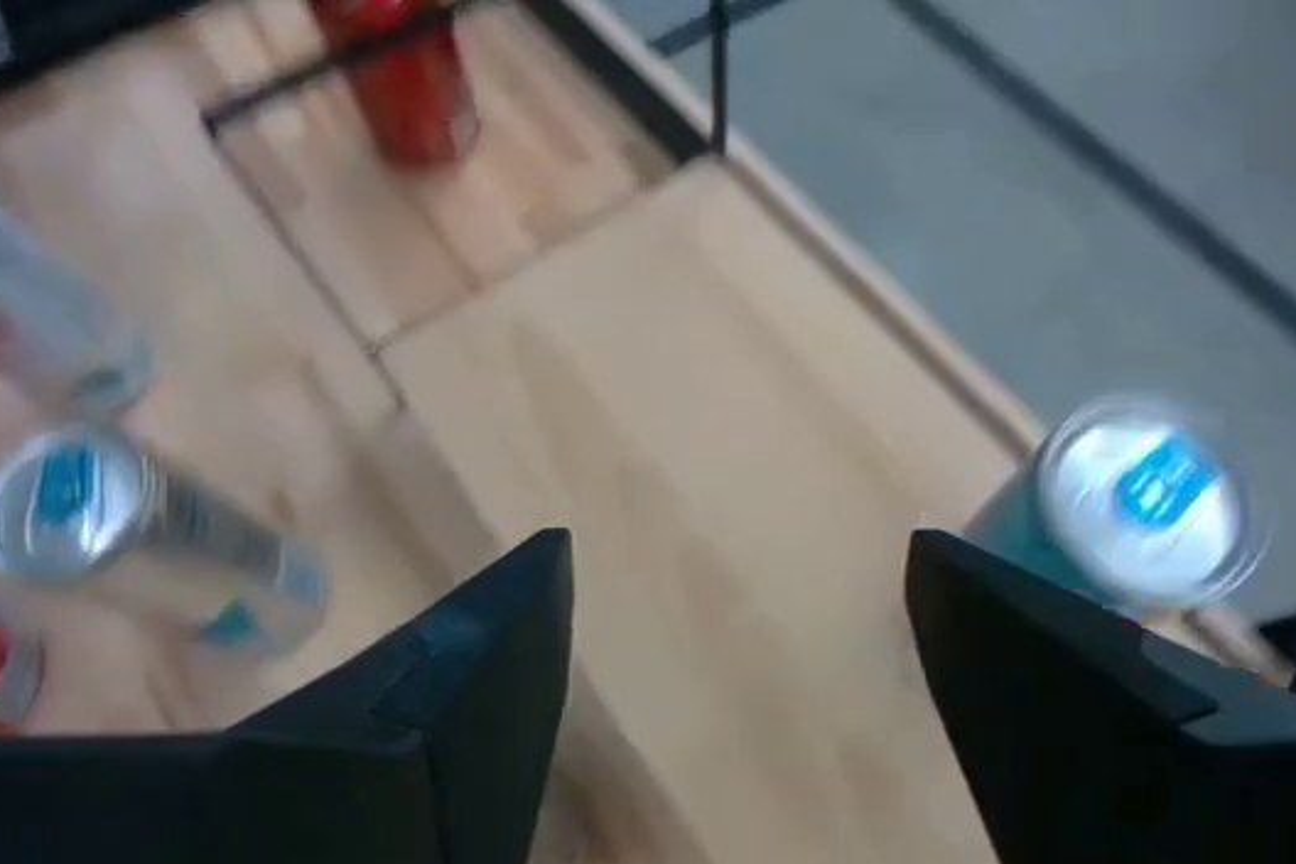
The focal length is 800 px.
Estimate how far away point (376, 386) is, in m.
0.407
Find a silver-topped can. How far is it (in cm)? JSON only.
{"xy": [96, 516], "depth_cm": 24.0}
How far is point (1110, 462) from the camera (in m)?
0.190
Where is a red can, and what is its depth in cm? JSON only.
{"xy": [408, 84], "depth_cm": 40.8}
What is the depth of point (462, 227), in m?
0.450
